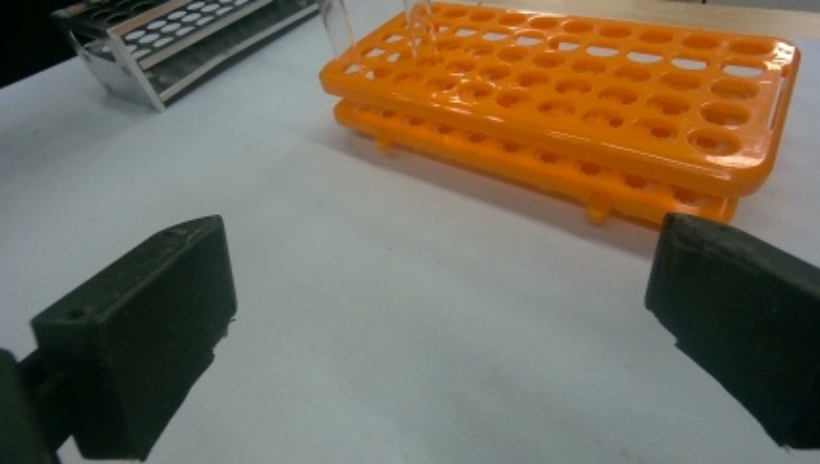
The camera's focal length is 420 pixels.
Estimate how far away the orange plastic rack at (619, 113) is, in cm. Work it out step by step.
Physical size ≈ 23.2 cm
Edges: (327, 91), (777, 139)
Size in pixels = sqrt((777 - 327)^2 + (139 - 91)^2) = 453 px
Depth = focal length * physical size / size in pixels = 420 * 23.2 / 453 = 21.5 cm
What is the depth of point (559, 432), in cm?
15.3
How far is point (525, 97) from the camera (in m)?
0.22
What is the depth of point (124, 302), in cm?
5.9
